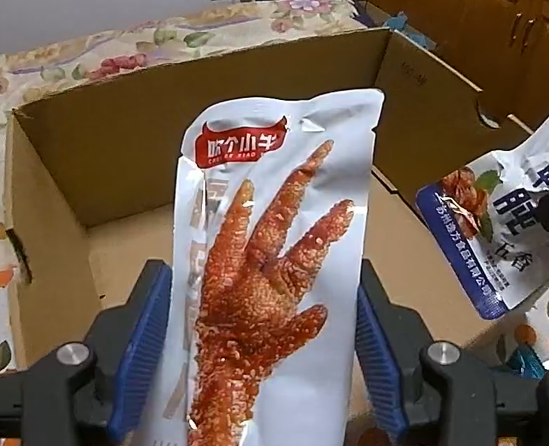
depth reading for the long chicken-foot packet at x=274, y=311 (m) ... 0.116
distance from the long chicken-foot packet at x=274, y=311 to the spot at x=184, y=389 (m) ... 0.034
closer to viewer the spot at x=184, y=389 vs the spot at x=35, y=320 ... spot at x=184, y=389
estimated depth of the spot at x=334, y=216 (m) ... 0.124
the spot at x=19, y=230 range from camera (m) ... 0.184
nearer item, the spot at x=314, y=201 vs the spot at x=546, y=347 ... spot at x=314, y=201
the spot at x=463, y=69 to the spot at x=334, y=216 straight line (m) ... 1.747
